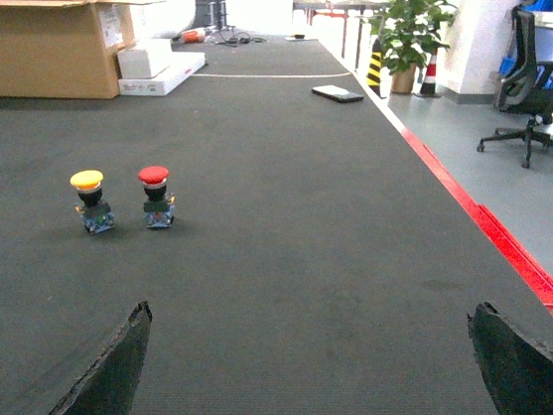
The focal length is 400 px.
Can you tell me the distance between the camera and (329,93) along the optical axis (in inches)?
47.05

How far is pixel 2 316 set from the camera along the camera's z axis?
39.4 cm

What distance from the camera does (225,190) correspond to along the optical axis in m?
0.654

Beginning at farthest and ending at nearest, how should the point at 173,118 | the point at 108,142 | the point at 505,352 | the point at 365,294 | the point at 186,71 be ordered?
the point at 186,71, the point at 173,118, the point at 108,142, the point at 365,294, the point at 505,352

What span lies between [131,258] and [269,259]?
16.8cm

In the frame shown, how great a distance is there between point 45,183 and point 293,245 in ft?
1.465

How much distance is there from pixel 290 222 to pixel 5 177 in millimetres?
514

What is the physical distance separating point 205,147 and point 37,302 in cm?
48.8

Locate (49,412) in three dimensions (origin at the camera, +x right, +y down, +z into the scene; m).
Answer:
(-0.037, 0.033, 0.063)

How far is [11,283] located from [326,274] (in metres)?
0.354

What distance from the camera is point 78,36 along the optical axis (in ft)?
3.512

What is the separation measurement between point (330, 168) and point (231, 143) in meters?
0.230

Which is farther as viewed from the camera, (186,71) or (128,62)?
(186,71)

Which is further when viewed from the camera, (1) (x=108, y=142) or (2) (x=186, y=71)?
(2) (x=186, y=71)

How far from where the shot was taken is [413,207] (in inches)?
24.28

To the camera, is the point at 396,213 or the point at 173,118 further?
the point at 173,118

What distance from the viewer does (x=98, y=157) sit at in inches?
30.61

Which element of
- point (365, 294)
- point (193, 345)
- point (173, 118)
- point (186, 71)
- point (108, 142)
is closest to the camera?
point (193, 345)

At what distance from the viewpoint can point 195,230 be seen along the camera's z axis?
541mm

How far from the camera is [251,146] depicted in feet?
2.769

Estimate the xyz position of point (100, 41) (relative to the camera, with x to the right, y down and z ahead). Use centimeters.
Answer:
(-47.3, -44.8, 108.4)

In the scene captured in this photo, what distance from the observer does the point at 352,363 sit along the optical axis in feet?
1.157

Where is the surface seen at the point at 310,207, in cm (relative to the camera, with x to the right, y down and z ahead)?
(5.1, 0.0, 61.1)
